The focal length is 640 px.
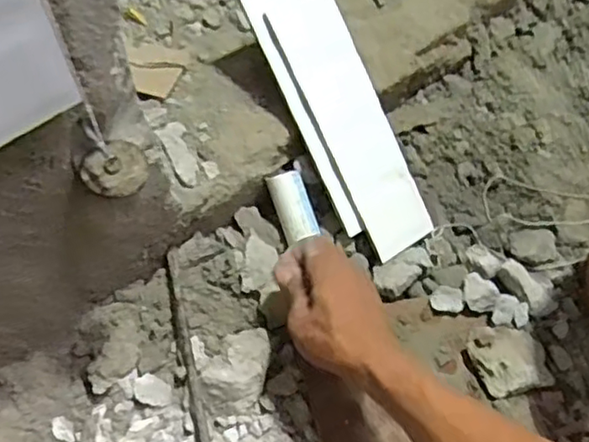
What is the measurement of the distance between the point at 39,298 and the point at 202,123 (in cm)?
21.5

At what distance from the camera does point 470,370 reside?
57.9cm

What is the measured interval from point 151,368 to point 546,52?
0.549 meters

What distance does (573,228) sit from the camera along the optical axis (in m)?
0.653

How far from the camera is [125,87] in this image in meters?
0.431

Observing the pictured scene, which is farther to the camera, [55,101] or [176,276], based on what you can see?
[176,276]

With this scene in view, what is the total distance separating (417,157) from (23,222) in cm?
40.6

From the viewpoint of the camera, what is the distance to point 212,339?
56.3 centimetres

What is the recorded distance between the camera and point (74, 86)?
0.341 meters

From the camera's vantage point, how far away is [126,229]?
0.506 meters

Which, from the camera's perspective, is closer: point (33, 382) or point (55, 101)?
point (55, 101)

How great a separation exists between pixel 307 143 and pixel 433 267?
0.176 metres

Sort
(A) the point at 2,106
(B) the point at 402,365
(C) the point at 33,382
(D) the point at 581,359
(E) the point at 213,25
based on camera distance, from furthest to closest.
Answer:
(E) the point at 213,25
(D) the point at 581,359
(C) the point at 33,382
(B) the point at 402,365
(A) the point at 2,106

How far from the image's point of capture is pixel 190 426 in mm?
528

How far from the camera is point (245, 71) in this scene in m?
0.634

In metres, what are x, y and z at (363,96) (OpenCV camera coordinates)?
(0.065, -0.117, 0.617)

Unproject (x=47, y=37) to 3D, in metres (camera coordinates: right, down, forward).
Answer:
(-0.115, -0.085, 0.306)

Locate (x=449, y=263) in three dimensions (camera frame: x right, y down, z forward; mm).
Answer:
(153, 43, 636)

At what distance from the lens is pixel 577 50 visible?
73.3 centimetres

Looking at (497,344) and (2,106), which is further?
(497,344)

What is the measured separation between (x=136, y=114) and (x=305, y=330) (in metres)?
0.195

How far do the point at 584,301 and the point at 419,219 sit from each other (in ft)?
0.588

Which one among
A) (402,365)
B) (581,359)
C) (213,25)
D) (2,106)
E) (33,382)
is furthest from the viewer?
(213,25)
